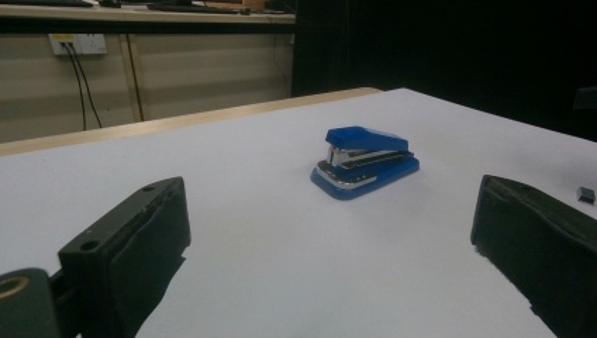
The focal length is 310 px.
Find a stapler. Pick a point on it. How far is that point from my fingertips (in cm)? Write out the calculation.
Where the fingertips would meet: pixel (324, 189), depth ≈ 11.4 cm
Stapler: pixel (369, 159), depth ≈ 32.5 cm
Ahead = object depth − fingertip depth = 32.5 − 11.4 = 21.1 cm
Right of the fingertips ≈ 6.6 cm
Down from the fingertips ≈ -1.7 cm
Straight-line distance = √(ahead² + right² + down²) = √(21.1² + 6.6² + (-1.7)²) = 22.2 cm
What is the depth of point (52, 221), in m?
0.244
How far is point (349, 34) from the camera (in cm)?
123.1
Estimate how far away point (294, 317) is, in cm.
18.8
